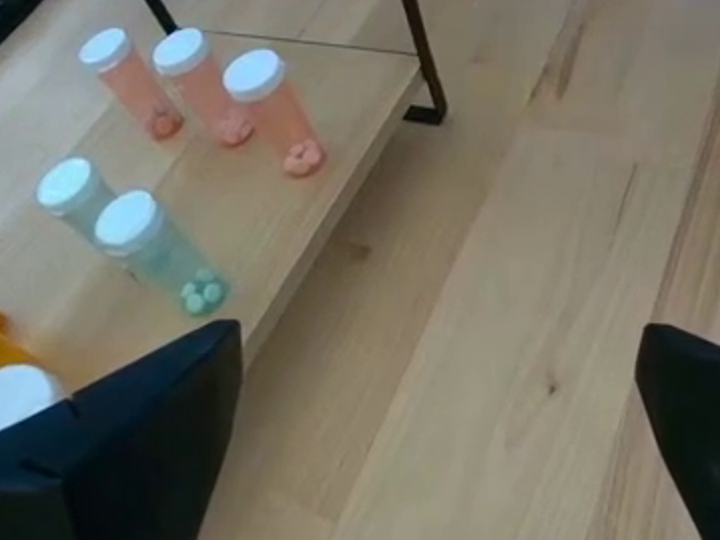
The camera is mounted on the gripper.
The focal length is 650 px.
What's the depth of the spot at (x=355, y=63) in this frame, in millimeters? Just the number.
359
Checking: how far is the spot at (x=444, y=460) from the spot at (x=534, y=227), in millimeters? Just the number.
122
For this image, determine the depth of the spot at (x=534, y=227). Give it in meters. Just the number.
0.318
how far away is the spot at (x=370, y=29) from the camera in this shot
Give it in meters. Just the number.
0.448
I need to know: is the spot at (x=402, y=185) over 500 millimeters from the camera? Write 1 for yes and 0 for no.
0
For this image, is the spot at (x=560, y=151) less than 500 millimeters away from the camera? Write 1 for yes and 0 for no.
1
